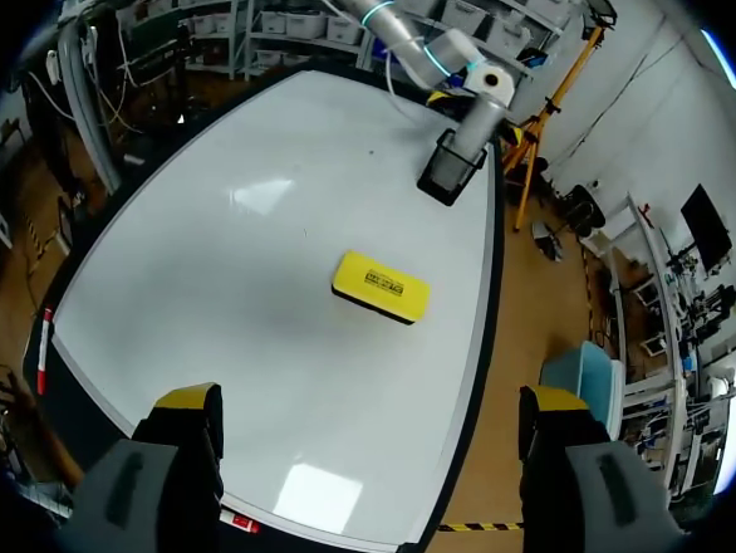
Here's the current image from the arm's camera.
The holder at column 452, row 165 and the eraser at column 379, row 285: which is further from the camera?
the holder
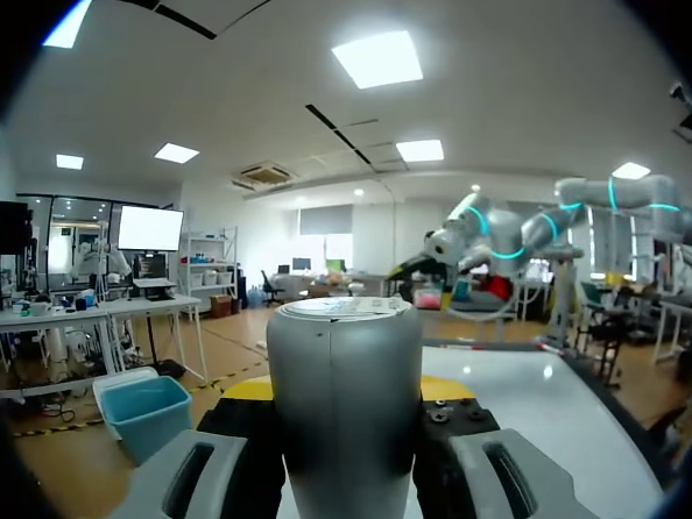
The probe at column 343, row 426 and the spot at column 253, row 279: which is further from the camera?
the spot at column 253, row 279
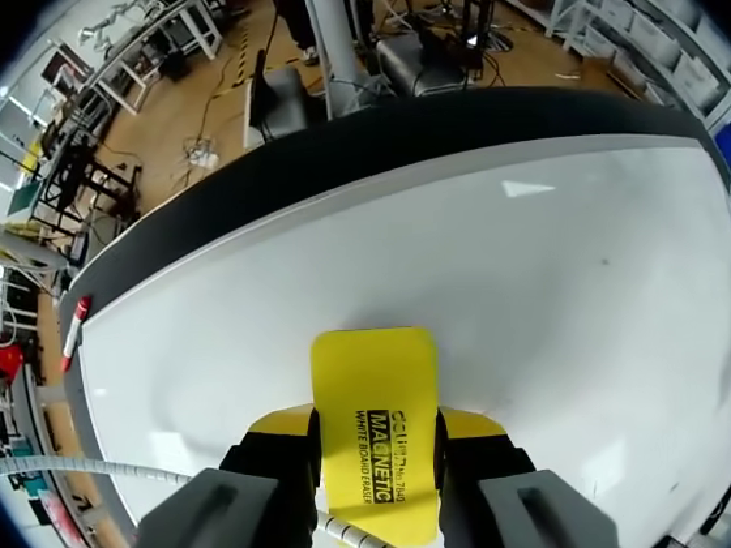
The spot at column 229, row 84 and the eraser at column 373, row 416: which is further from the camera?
the spot at column 229, row 84
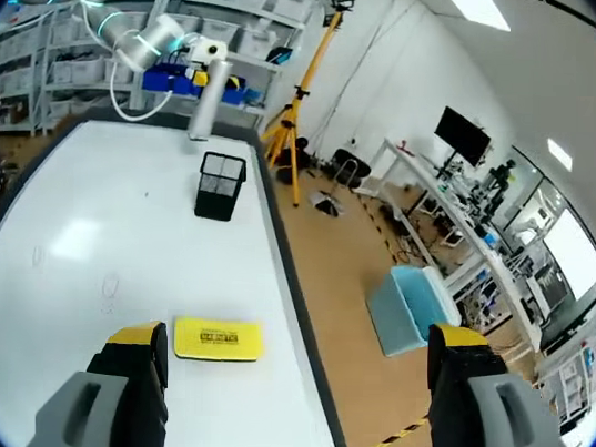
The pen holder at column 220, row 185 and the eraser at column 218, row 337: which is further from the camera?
the pen holder
